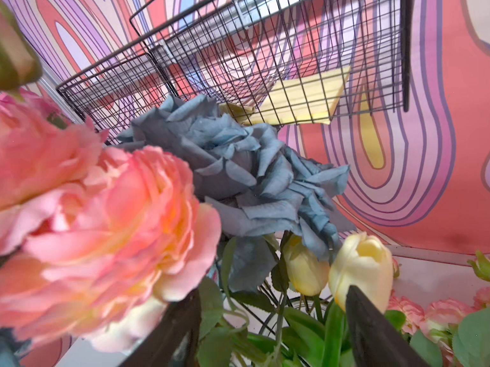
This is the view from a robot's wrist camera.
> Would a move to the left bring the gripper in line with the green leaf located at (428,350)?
no
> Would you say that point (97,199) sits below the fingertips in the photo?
No.
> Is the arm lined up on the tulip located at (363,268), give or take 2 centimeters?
no
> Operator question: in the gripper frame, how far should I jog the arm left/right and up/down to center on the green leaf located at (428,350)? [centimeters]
The alignment correction needed for the green leaf located at (428,350) in the gripper's frame is 19.4 centimeters to the right and 21.7 centimeters down.
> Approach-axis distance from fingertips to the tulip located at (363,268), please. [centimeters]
The approach-axis offset between the TCP and the tulip located at (363,268) is 1.6 centimeters.
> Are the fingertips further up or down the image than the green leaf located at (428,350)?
The fingertips are further up in the image.
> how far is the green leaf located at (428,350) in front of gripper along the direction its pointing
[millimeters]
Only counting the approach direction, the green leaf located at (428,350) is forward of the fingertip plane by 89 millimeters.
